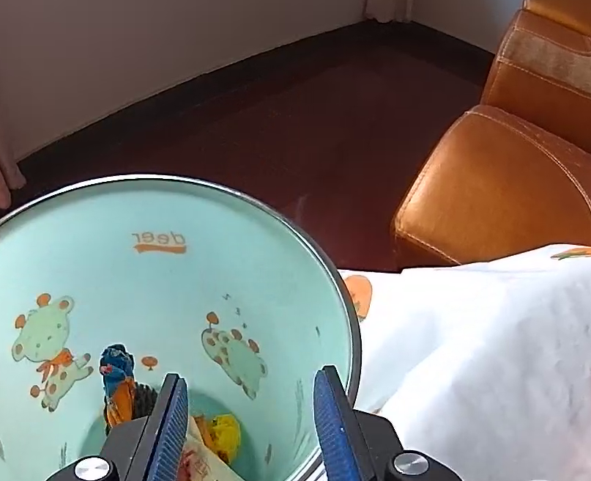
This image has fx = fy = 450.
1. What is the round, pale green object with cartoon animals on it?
A bin
2. Would the bin at (x=136, y=259) be farther from the viewpoint than the surface at (x=381, y=138)? Return a boolean.
false
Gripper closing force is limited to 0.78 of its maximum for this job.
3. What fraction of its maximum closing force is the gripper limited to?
The gripper is limited to 0.78 of its maximum closing force.
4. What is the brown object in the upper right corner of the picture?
A leather-look chair or seat
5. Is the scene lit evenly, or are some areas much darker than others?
The lighting is uneven, with bright white cloth on the right and a much darker floor behind.
